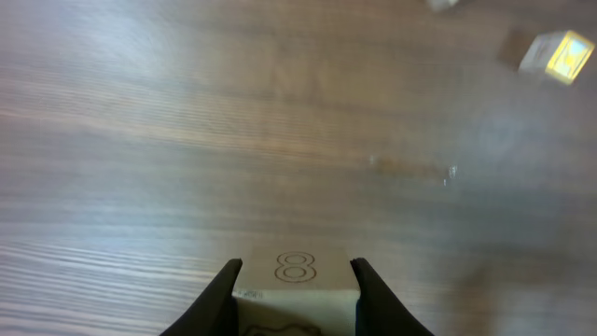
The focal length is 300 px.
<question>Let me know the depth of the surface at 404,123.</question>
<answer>It's roughly 11.4 inches from the lens.</answer>
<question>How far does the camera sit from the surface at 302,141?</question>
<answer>About 11.3 inches from the camera.</answer>
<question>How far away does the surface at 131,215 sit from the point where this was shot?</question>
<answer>Maybe 11.7 inches.</answer>
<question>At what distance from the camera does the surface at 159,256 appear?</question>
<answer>I'd estimate 12.3 inches.</answer>
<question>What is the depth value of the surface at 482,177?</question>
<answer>The camera is 12.2 inches from the surface at 482,177.</answer>
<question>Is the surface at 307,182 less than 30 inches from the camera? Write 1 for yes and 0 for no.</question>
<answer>1</answer>
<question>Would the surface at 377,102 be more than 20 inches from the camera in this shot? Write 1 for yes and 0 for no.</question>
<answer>0</answer>
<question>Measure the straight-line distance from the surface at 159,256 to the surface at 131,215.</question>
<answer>About 2.0 inches apart.</answer>
